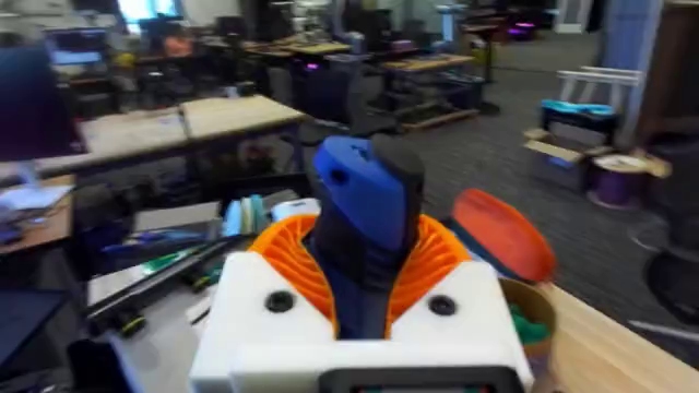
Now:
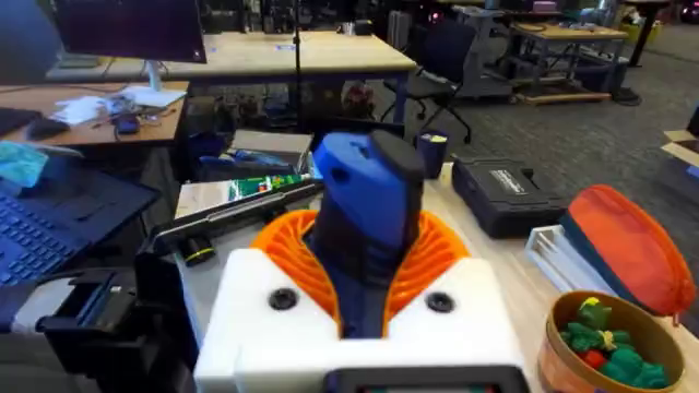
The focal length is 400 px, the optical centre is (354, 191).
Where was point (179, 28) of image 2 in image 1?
[53, 124]
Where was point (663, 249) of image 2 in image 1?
[525, 230]
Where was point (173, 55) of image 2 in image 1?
[47, 150]
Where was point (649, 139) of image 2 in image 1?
[517, 141]
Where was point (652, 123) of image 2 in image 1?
[516, 127]
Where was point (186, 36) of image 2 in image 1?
[58, 128]
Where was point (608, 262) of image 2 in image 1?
[492, 251]
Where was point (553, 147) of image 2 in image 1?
[442, 164]
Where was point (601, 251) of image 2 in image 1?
[484, 244]
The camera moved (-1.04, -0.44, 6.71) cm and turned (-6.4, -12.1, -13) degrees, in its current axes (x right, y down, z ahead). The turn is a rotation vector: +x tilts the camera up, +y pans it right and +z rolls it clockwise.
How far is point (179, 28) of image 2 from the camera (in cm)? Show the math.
Match in image 1: (53, 124)
Lens distortion: small
With the camera's turn undone = (53, 124) rotated by (6.4, 12.1, 13) degrees = (186, 36)
Disparity in y = 36 − 28 = 8 px, too small to triangulate
Estimated depth ≈ 115.3 cm
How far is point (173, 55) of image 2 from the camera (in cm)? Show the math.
Match in image 1: (47, 150)
Lens distortion: small
With the camera's turn undone = (47, 150) rotated by (6.4, 12.1, 13) degrees = (177, 59)
Disparity in x = 177 − 173 = 4 px, too small to triangulate
Estimated depth ≈ 119.7 cm
